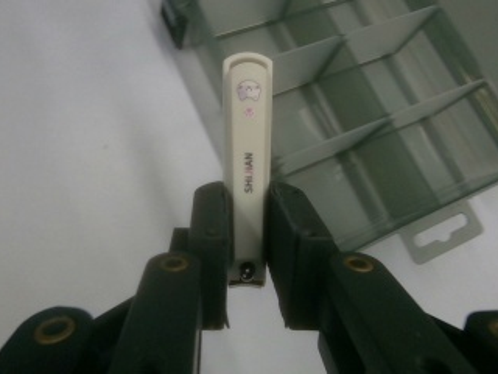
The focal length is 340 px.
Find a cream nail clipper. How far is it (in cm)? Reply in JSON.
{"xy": [246, 117], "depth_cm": 8.5}
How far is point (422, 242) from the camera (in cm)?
15.6
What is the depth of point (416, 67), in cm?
22.0
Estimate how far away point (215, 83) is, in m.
0.19
